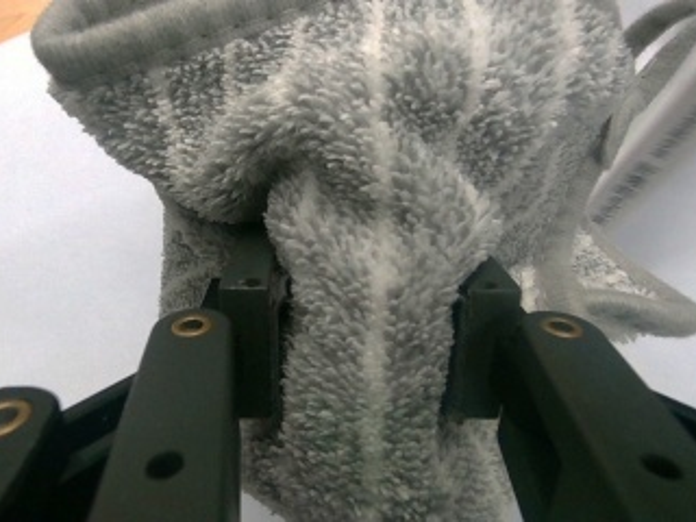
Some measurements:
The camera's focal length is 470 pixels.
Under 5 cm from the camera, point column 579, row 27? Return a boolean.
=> False
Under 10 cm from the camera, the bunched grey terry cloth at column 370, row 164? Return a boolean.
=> True
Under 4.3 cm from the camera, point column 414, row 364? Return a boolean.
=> False
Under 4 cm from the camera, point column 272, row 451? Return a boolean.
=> False
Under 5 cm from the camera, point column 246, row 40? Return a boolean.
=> False
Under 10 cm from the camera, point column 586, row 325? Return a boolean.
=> True
